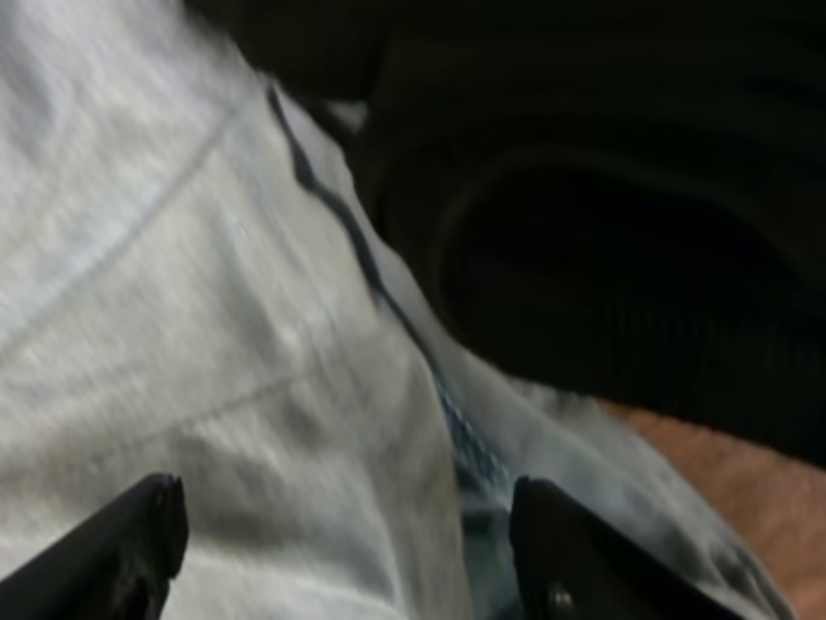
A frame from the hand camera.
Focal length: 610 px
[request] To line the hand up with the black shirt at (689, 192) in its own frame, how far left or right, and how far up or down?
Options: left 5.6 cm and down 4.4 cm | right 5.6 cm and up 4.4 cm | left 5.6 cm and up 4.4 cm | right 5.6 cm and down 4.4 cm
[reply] right 5.6 cm and up 4.4 cm
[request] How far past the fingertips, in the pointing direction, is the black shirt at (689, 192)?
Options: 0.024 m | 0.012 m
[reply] 0.024 m
